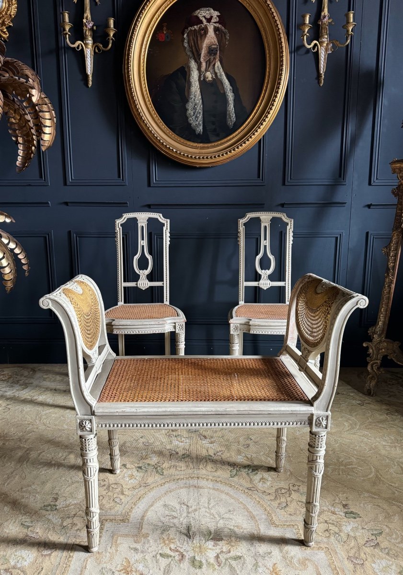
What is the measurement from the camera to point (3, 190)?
3.08m

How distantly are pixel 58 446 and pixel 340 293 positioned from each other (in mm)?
1637

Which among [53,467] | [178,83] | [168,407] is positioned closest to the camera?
[168,407]

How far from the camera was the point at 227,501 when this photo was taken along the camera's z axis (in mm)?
1684

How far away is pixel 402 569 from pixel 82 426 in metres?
1.17

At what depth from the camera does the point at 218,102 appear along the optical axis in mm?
2936

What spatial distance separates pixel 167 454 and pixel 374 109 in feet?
8.90

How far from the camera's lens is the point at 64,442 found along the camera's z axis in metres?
2.14

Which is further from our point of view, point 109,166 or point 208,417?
point 109,166

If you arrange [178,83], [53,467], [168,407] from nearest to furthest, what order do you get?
[168,407], [53,467], [178,83]

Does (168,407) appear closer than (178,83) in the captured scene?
Yes

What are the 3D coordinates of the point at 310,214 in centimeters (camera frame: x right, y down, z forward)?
(83, -55, 307)

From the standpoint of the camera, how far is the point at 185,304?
3.21m

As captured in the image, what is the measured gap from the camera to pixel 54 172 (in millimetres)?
3059

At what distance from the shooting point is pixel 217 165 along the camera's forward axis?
3.02 m

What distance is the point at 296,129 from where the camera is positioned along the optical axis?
2982 millimetres

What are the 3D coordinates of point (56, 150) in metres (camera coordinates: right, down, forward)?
(-1.09, -1.03, 3.04)

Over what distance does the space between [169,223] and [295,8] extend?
1733 mm

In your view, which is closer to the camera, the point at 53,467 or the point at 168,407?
the point at 168,407

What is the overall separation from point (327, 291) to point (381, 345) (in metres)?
1.57

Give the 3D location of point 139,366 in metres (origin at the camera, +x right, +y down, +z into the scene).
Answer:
(-0.25, 0.32, 1.67)

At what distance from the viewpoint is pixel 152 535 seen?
4.94 ft

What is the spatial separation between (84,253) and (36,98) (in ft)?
4.18
